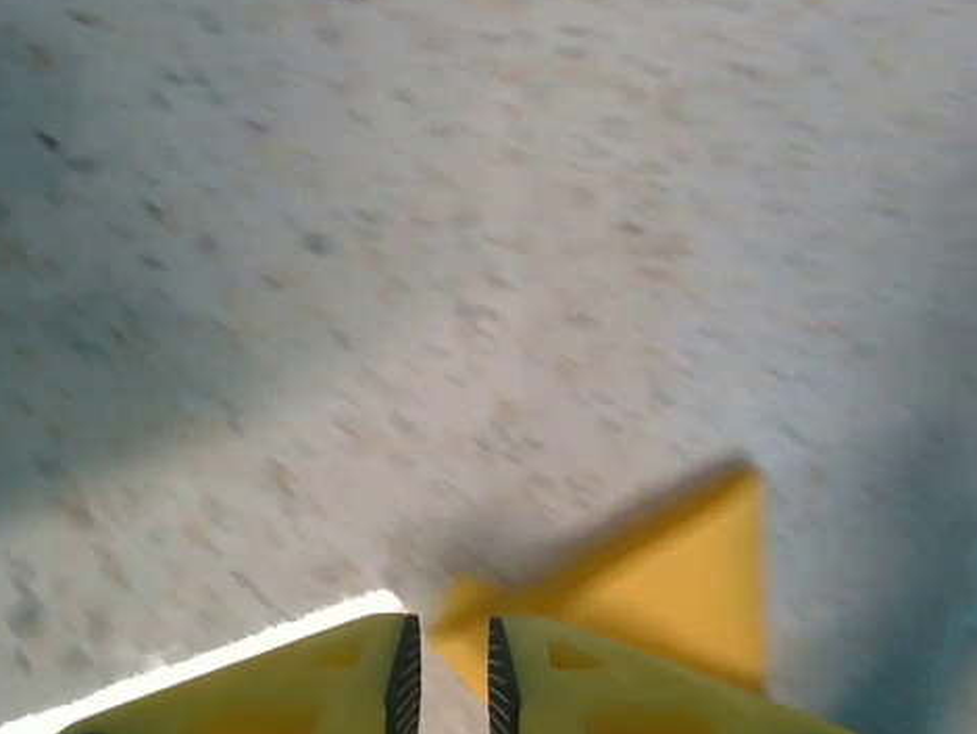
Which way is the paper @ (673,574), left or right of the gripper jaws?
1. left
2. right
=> 2.
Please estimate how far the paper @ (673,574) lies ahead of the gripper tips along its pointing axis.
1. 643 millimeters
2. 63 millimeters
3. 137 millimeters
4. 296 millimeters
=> 2.
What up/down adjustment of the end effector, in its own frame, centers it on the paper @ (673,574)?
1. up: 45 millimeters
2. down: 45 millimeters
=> 2.
